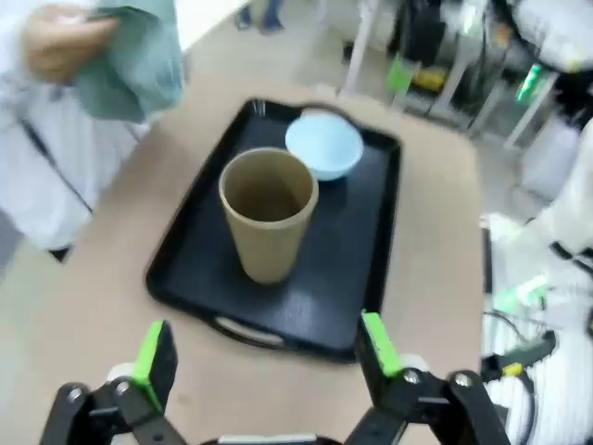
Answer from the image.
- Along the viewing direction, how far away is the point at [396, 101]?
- roughly 200.3 cm
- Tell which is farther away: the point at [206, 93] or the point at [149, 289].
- the point at [206, 93]
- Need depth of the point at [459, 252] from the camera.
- roughly 47.4 cm
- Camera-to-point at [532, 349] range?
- roughly 48.8 cm
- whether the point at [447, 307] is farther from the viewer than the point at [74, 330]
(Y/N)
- Y
